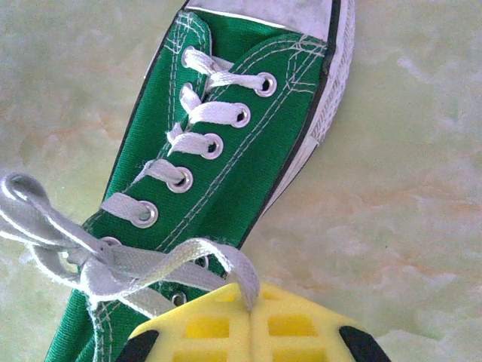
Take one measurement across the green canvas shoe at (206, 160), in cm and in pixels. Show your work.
True span ≈ 15.0 cm
Opposite edges: (74, 287), (353, 20)
Apparent span = √((353 - 74)² + (287 - 20)²) = 386 px
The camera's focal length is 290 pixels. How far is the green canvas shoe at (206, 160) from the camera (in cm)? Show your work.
Distance = focal length × true span / apparent span = 290 × 15.0 / 386 = 11.3 cm
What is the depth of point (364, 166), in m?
0.14
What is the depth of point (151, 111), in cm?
13.7
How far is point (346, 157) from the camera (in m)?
0.14
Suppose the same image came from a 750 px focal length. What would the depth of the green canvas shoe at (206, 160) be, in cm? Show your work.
Distance = focal length × true span / apparent span = 750 × 15.0 / 386 = 29.1 cm
